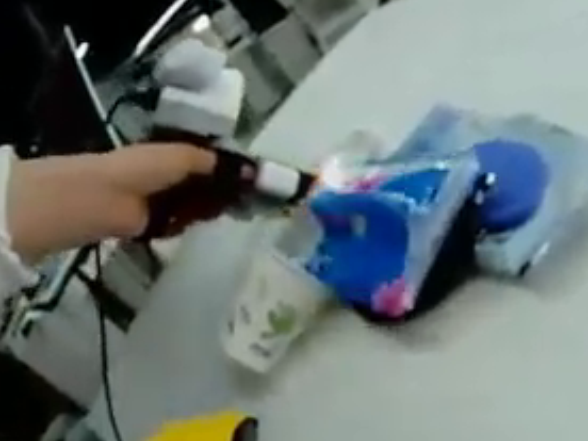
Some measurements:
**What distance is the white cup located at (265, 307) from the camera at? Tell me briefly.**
The z-distance from the camera to the white cup located at (265, 307) is 31.0 centimetres.

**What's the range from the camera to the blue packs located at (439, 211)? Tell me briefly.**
The camera sees the blue packs located at (439, 211) at a depth of 24.7 centimetres.

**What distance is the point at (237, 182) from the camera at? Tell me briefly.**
The point at (237, 182) is at a depth of 33.3 centimetres.

